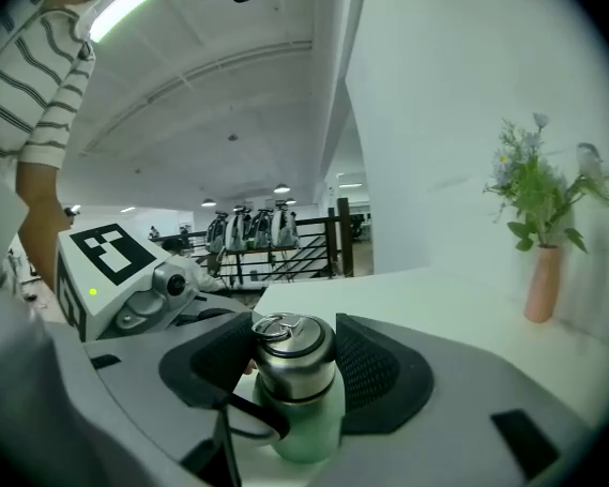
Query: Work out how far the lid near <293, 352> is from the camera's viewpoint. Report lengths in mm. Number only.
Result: 78
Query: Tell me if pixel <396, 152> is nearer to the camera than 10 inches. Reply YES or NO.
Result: NO.
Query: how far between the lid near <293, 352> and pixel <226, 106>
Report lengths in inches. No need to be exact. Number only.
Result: 142
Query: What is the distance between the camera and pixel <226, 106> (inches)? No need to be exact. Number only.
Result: 86
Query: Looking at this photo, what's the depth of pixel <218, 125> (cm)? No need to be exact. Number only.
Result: 256
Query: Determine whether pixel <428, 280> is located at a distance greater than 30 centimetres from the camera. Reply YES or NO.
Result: YES.
